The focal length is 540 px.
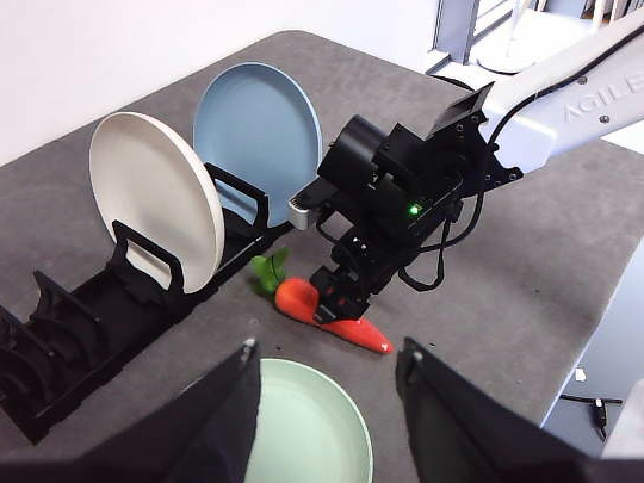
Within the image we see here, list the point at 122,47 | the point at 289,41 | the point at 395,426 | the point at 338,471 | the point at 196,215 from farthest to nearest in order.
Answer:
1. the point at 289,41
2. the point at 122,47
3. the point at 196,215
4. the point at 395,426
5. the point at 338,471

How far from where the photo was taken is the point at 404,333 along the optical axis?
603mm

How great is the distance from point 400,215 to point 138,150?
0.310 m

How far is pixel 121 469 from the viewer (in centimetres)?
6.5

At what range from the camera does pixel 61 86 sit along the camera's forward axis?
2.788 ft

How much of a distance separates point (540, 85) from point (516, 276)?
0.337m

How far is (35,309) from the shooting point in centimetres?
59.6

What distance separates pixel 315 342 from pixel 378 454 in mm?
140

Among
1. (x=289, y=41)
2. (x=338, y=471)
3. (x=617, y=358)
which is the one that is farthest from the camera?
(x=617, y=358)

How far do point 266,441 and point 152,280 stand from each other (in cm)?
23.7

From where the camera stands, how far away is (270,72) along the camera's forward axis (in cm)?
66.2

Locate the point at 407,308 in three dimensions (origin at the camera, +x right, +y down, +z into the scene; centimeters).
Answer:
(10.0, 7.8, 62.9)

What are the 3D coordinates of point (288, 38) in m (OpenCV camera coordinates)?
(-0.071, -0.426, 1.147)

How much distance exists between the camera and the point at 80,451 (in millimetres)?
503

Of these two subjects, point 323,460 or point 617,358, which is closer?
point 323,460

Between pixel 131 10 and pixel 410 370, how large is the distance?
0.927 m

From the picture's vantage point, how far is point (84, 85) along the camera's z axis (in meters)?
0.881

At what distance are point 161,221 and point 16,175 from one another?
0.330 m

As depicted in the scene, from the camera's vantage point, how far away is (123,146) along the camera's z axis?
0.602 metres

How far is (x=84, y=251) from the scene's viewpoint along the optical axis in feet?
2.285

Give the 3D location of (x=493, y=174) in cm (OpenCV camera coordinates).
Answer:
(13.5, -5.3, 42.8)

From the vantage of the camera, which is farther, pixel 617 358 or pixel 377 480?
pixel 617 358

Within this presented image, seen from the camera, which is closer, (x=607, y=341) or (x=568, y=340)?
(x=568, y=340)
